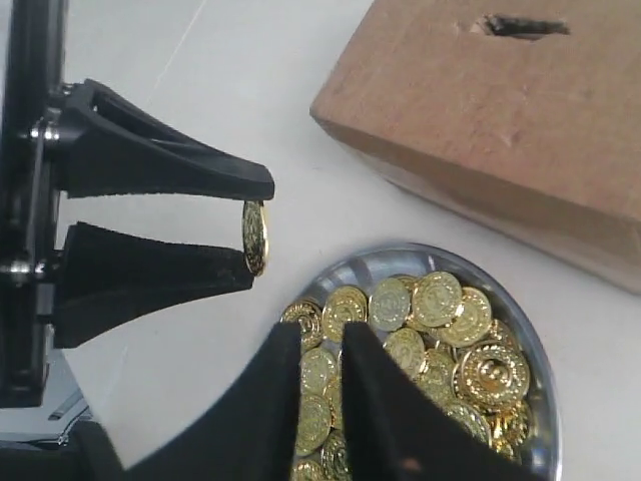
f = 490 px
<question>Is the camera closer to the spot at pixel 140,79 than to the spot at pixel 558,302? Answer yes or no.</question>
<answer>no</answer>
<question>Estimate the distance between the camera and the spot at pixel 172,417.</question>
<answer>Maybe 43.1 centimetres.</answer>
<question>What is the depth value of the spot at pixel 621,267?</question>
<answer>Estimated at 20.9 centimetres.</answer>
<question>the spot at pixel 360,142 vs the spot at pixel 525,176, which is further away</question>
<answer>The spot at pixel 360,142, it's more distant.</answer>
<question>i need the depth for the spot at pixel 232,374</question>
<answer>The camera is 40.3 centimetres from the spot at pixel 232,374.</answer>
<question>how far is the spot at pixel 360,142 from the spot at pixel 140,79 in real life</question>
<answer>63.0 centimetres</answer>
